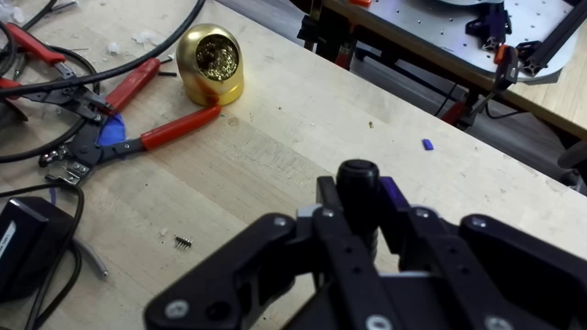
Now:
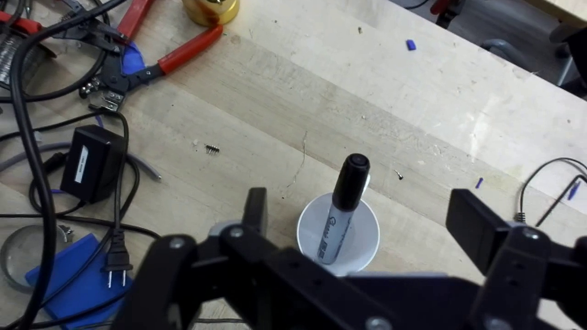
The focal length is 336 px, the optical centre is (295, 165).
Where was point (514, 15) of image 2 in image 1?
[514, 142]
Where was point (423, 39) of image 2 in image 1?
[440, 139]
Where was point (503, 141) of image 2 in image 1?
hidden
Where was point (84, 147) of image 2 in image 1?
[12, 224]
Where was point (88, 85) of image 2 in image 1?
[52, 153]
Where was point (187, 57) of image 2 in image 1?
[175, 134]
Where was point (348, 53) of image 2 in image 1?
[358, 147]
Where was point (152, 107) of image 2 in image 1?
[121, 184]
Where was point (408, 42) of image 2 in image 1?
[424, 141]
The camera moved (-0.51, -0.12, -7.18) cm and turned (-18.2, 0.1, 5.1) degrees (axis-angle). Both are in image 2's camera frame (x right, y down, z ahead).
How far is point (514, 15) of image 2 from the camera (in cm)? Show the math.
Same point in image 1: (514, 142)
Lens distortion: small
With the camera's turn undone = (514, 142) rotated by (18.2, -0.1, -5.1) degrees = (524, 7)
Disparity in x = 524 - 514 = 10 px
Pixels from centre = 524 - 295 = 229 px
Depth = (focal length * move right - pixels from centre * move ahead) / disparity = (336 * (-0.51) - 229 * (-7.18)) / 10 = (-171.36 - (-1644.22)) / 10 = 1472.86 / 10 = 147.3 cm
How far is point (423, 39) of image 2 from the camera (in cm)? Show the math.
Same point in image 1: (440, 139)
Lens distortion: small
With the camera's turn undone = (440, 139) rotated by (18.2, -0.1, -5.1) degrees = (444, 11)
Disparity in y = 11 - 39 = -28 px
Pixels from centre = 11 - 165 = -154 px
Depth = (focal length * move down - pixels from centre * move ahead) / disparity = (336 * (-0.12) - (-154) * (-7.18)) / (-28) = (-40.32 - 1105.72) / (-28) = -1146.04 / (-28) = 40.9 cm
